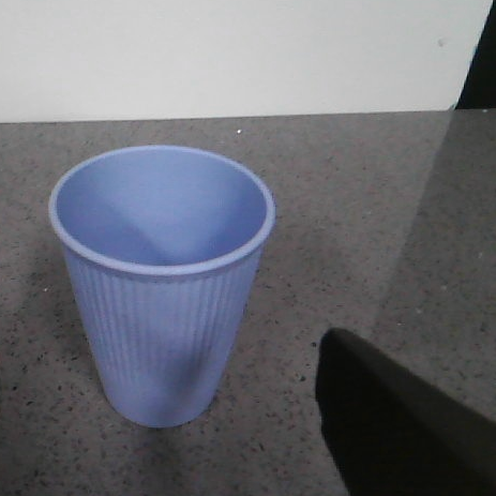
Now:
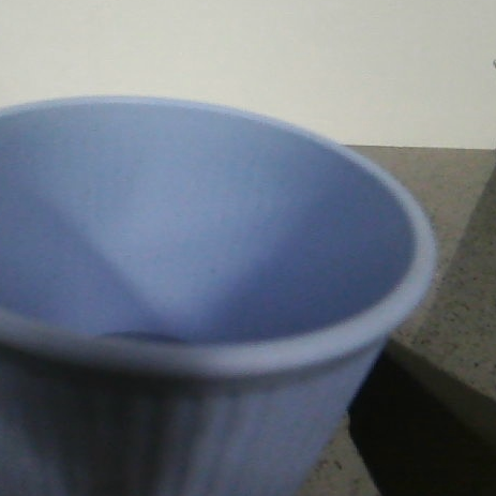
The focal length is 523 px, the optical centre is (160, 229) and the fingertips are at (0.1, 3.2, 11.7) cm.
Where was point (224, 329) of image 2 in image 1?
[192, 258]
